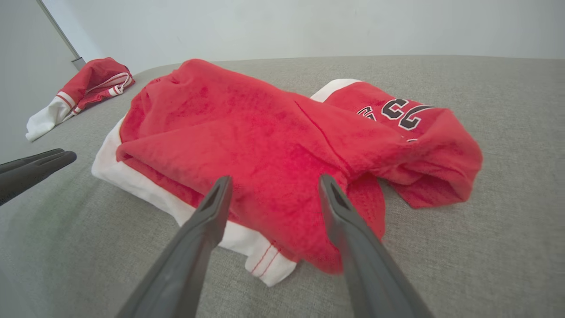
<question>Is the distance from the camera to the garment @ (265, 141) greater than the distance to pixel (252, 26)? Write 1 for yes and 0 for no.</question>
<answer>0</answer>
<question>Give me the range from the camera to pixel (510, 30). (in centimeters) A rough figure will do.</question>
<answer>It's roughly 37 centimeters from the lens.</answer>
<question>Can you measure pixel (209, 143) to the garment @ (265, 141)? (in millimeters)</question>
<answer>Roughly 41 millimeters in a straight line.</answer>
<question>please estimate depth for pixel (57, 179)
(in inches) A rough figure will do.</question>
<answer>Roughly 10 inches from the viewpoint.</answer>
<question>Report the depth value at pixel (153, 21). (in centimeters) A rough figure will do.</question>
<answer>About 70 centimeters.</answer>
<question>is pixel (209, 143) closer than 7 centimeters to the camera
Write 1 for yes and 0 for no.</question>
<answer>0</answer>
